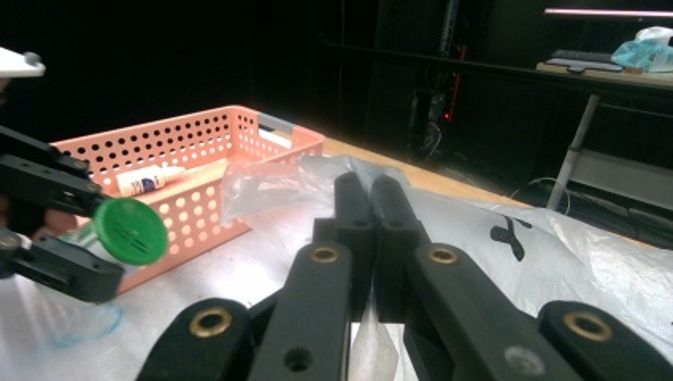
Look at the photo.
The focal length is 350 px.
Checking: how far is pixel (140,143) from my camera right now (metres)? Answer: 0.458 m
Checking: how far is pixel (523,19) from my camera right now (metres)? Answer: 1.680 m
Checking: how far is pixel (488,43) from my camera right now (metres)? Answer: 1.843 m
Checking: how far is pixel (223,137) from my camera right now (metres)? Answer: 0.546 m
